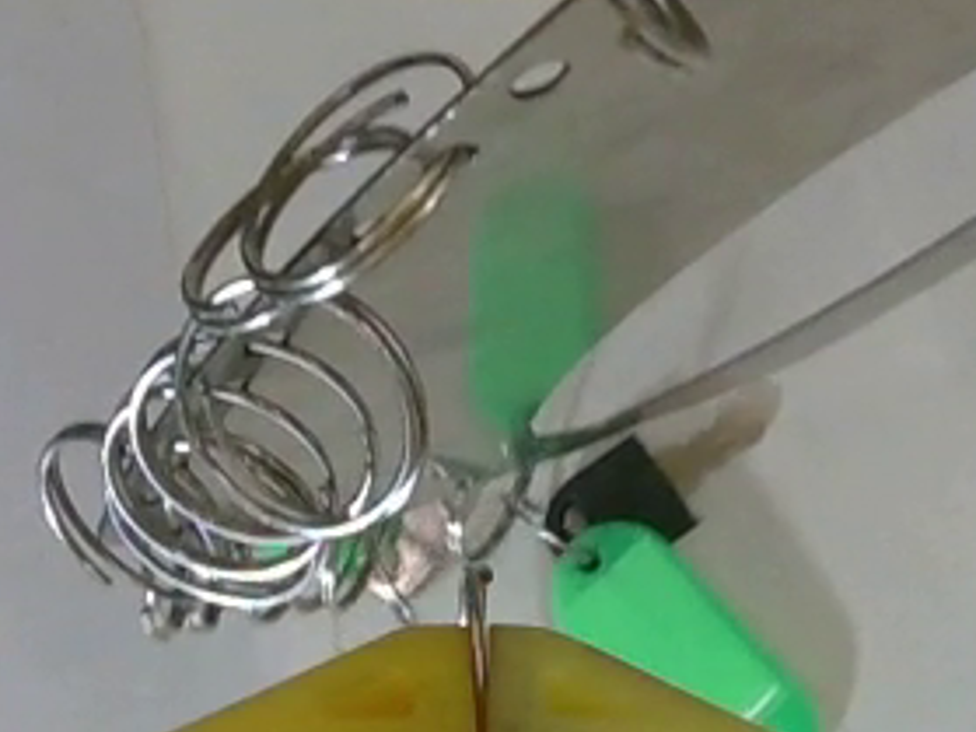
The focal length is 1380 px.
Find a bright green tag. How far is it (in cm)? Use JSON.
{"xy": [627, 593], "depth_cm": 21.6}
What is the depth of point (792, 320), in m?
0.227
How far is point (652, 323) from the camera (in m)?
0.233
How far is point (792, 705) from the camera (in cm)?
20.5
